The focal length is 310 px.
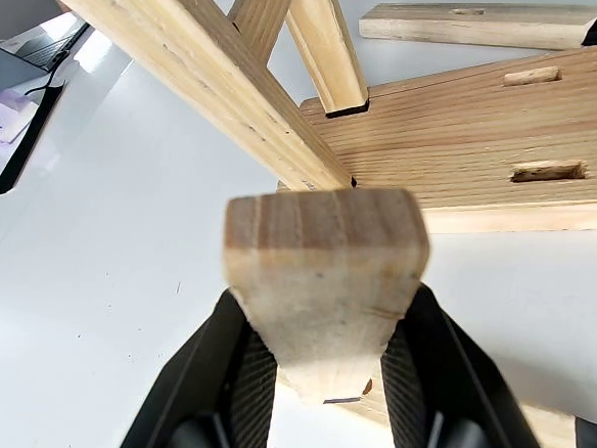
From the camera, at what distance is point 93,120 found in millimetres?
533

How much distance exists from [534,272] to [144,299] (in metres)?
0.294

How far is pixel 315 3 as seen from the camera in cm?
21.7

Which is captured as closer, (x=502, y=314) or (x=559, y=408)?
(x=559, y=408)

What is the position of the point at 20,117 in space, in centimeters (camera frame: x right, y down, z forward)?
(-52.5, -20.0, 64.4)

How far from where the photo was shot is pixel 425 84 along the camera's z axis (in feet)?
0.833

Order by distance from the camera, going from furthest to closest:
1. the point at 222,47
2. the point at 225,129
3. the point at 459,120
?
1. the point at 459,120
2. the point at 225,129
3. the point at 222,47

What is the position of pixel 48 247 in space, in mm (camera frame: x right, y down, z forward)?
(-294, 28, 386)

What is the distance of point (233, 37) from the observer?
0.434 ft

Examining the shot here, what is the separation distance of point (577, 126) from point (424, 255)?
206mm

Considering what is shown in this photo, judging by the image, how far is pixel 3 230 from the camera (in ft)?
1.493

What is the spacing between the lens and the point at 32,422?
9.98 inches

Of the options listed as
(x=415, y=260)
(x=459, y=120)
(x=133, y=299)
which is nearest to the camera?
(x=415, y=260)

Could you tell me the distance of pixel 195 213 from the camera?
0.315 meters

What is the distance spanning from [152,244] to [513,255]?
30.3 cm

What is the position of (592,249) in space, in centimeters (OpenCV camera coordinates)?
(16.4, 1.4, 16.2)

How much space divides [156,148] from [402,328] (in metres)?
0.415

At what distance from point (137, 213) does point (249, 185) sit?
0.454 ft

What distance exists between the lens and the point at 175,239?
0.305m

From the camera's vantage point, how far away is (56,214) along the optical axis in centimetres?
42.0

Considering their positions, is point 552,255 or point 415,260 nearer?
point 415,260

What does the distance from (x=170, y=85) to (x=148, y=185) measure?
26.2 cm

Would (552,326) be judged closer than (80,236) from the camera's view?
Yes
